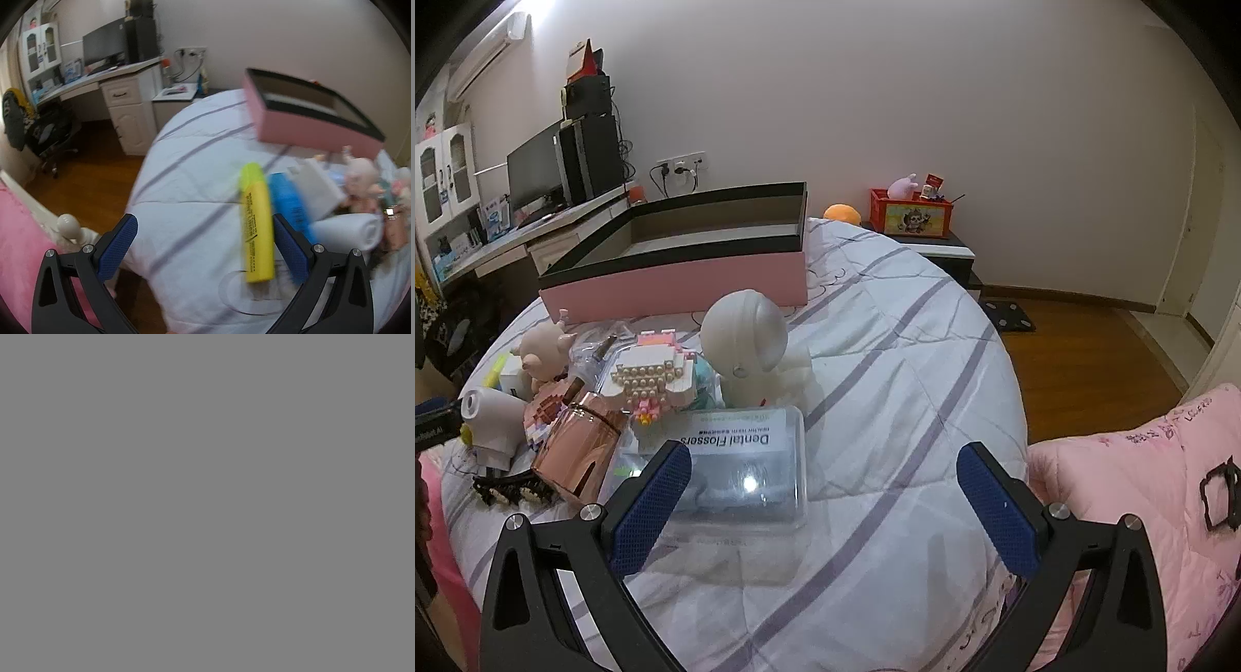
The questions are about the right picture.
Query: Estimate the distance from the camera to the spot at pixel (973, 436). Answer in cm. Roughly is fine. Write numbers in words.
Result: Fifteen centimetres
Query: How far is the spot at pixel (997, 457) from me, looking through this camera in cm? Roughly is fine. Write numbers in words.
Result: Fourteen centimetres
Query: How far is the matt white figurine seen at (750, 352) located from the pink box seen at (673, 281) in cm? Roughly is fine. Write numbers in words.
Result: Fourteen centimetres
